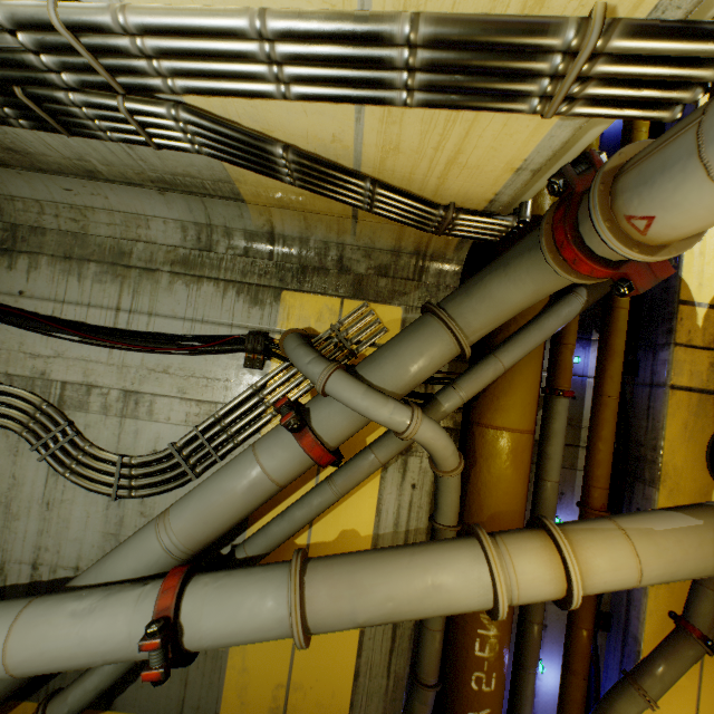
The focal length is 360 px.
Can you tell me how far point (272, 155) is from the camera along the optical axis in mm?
2354

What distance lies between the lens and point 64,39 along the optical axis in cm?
162

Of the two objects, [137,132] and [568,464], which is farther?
[568,464]

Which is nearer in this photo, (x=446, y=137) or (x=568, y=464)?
(x=446, y=137)

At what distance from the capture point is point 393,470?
3.78 metres

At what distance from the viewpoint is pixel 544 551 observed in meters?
2.64

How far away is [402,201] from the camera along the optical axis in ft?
8.99

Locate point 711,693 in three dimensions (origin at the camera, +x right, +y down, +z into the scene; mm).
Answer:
(3752, 3563, 3781)

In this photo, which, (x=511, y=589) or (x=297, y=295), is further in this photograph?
(x=297, y=295)

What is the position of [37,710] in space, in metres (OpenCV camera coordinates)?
(-2.64, 2.92, 2.95)

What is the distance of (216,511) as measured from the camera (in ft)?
9.82

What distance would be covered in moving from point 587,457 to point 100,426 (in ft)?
17.3

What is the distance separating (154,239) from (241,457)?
98.5 inches

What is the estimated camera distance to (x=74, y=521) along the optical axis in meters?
3.68

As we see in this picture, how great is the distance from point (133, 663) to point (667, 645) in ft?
16.4

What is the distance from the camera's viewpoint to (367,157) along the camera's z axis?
95.8 inches

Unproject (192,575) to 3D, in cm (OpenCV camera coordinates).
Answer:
(-128, 170, 278)

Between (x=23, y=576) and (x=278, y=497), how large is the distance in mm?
2691

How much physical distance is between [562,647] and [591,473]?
2.17m

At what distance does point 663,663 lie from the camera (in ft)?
11.2

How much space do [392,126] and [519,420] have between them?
9.34ft

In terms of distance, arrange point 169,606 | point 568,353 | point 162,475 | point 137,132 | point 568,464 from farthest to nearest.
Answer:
point 568,464 > point 568,353 > point 162,475 > point 169,606 > point 137,132

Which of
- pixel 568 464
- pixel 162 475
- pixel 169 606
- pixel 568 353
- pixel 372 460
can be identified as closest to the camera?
pixel 169 606
